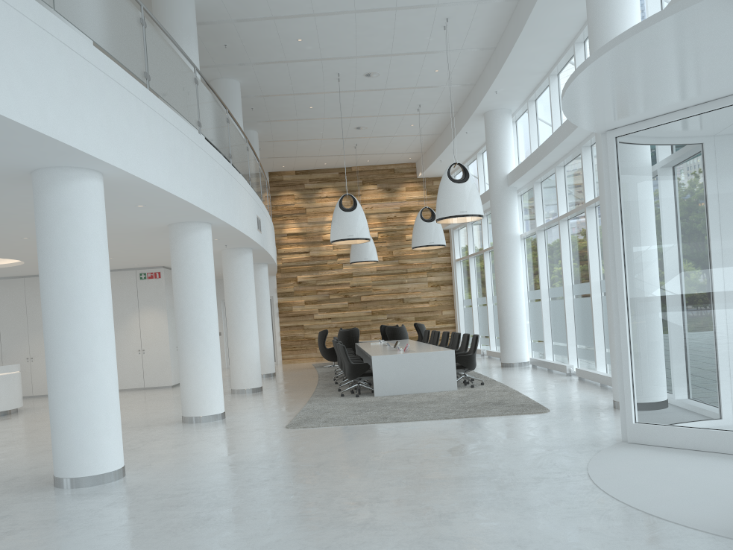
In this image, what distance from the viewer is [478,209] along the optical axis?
11.9 metres

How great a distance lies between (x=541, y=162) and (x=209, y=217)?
6975 mm

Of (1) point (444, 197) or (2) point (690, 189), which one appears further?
(1) point (444, 197)

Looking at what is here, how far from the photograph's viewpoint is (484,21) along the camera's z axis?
1248cm

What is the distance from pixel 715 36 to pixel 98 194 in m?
5.50

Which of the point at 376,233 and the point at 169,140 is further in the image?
the point at 376,233

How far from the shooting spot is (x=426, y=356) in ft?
38.7

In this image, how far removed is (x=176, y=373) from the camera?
17084 mm

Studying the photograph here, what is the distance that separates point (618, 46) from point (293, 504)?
408 cm

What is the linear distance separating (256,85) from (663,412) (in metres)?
11.5

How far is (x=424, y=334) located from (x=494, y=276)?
3.02 meters

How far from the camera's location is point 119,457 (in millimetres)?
6546

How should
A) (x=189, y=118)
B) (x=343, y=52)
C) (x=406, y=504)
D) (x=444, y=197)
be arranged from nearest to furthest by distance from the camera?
(x=406, y=504) < (x=189, y=118) < (x=444, y=197) < (x=343, y=52)

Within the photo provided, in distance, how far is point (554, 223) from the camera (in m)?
13.9

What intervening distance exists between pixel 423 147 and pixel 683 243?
1581cm

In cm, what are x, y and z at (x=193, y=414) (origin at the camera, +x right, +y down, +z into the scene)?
(-266, 215, 1006)

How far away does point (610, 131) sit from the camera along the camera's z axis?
6666mm

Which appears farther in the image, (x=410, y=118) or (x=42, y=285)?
(x=410, y=118)

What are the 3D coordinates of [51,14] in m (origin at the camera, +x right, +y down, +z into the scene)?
(-2.64, -2.18, 5.71)

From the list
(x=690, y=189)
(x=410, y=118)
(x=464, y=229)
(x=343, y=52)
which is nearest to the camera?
(x=690, y=189)

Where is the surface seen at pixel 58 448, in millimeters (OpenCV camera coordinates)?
(-2984, 1678, 6307)

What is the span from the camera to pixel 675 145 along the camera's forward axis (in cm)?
620

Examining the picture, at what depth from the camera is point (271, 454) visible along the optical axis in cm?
718
